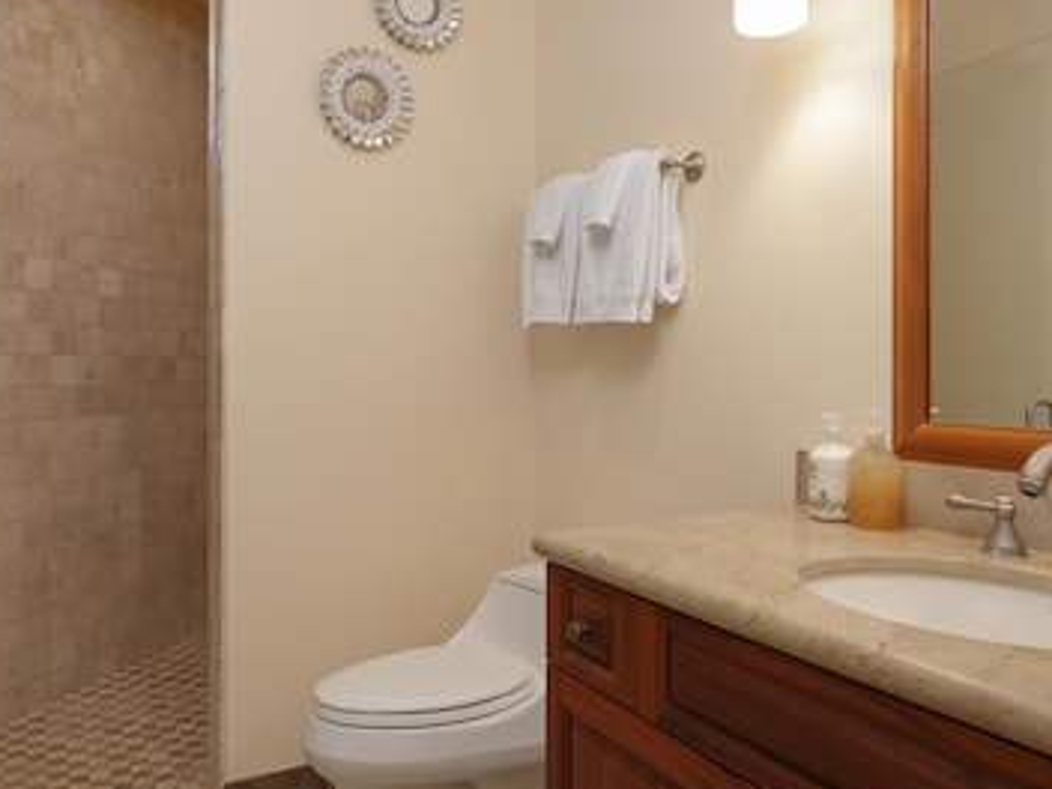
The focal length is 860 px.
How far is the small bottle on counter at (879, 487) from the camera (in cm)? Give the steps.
Edge pixels: (875, 431), (875, 531)
Physical size: about 14.9 cm
Size in pixels = 531 - 431 = 100 px
Depth = focal length * physical size / size in pixels = 860 * 14.9 / 100 = 128.1 cm
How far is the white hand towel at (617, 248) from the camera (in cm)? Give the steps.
Edge pixels: (626, 152), (612, 323)
Physical size: about 36.1 cm
Size in pixels = sqrt((626 - 612)^2 + (323 - 152)^2) = 172 px
Depth = focal length * physical size / size in pixels = 860 * 36.1 / 172 = 180.5 cm
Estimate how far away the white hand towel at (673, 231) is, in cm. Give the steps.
Edge pixels: (672, 171), (671, 307)
Physical size: about 28.2 cm
Size in pixels = sqrt((672 - 671)^2 + (307 - 171)^2) = 136 px
Depth = focal length * physical size / size in pixels = 860 * 28.2 / 136 = 178.3 cm
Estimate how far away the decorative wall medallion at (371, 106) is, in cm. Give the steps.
Edge pixels: (365, 47), (366, 153)
Physical size: about 25.9 cm
Size in pixels = sqrt((366 - 365)^2 + (153 - 47)^2) = 106 px
Depth = focal length * physical size / size in pixels = 860 * 25.9 / 106 = 210.1 cm
